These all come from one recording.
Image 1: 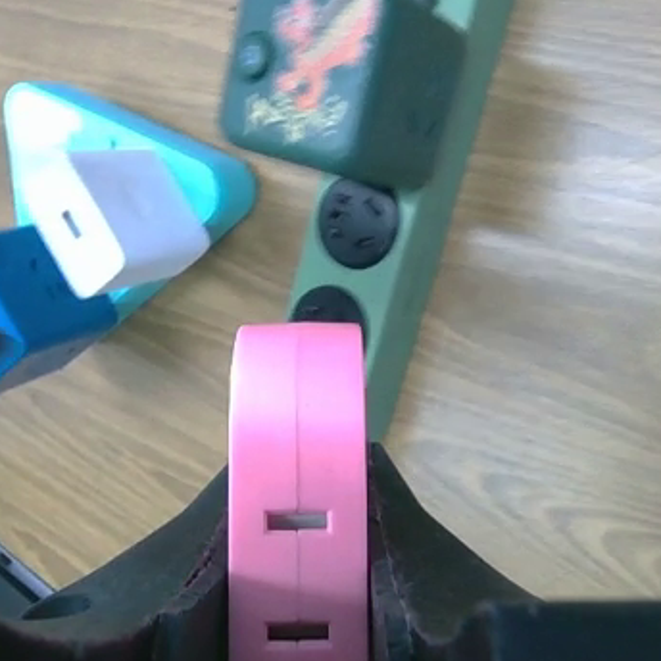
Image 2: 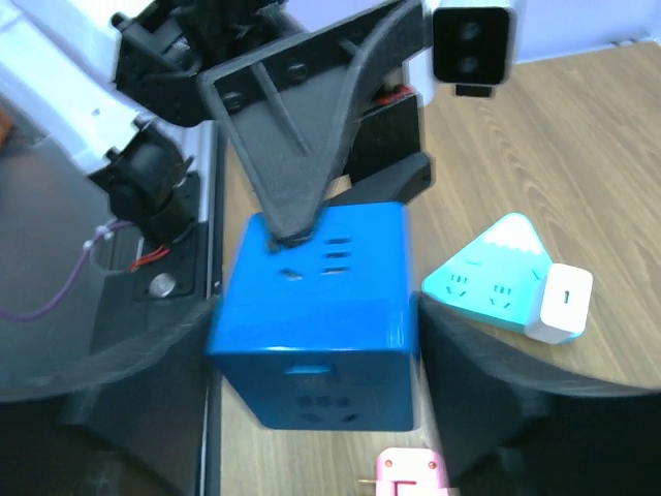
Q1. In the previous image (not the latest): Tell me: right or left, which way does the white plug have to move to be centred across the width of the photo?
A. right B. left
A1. A

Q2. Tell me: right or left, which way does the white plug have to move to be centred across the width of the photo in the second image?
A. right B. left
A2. B

